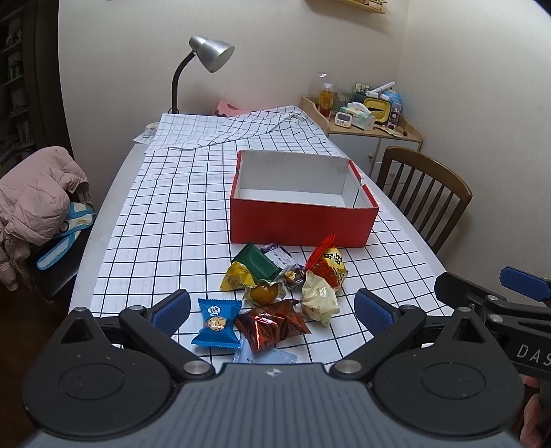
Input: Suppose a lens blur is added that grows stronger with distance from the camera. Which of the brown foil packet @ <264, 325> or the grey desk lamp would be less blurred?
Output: The brown foil packet
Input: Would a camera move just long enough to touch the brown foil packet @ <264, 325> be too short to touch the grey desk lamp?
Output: Yes
